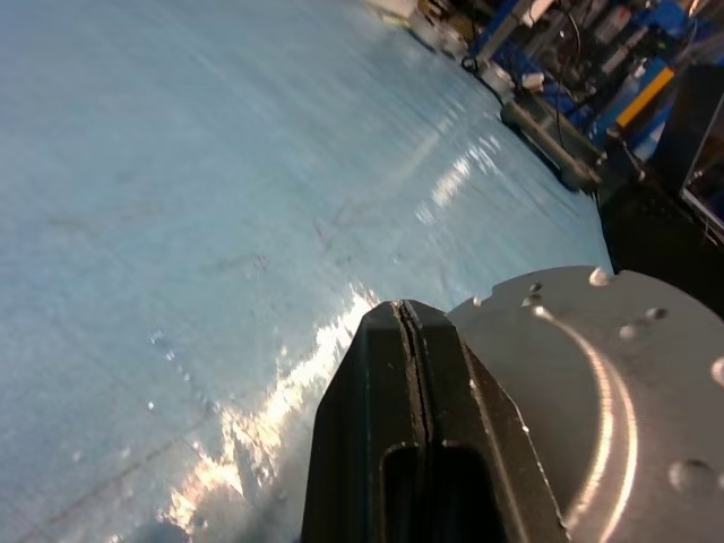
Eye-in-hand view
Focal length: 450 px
Operator: please estimate depth for the surface at (x=156, y=112)
Reply in plain English.
Robot: Maybe 0.250m.
Operator: Which lies at the greater depth: the surface at (x=327, y=108) or the surface at (x=696, y=487)? Reply in plain English.
Robot: That would be the surface at (x=327, y=108).
Operator: Which sits further from the lens, the surface at (x=187, y=309) or the surface at (x=63, y=111)? Reply in plain English.
Robot: The surface at (x=63, y=111) is the farther one.
Operator: The surface at (x=456, y=509) is how far from the camera? Reply in plain English.
Robot: 0.062m, roughly.
Operator: Find the distance between the surface at (x=19, y=101) and the camera. Reply in plain English.
Robot: 0.198m.
Operator: How far do you reckon the surface at (x=456, y=509) is from the surface at (x=63, y=111)? Reply in plain English.
Robot: About 0.240m, straight-line.
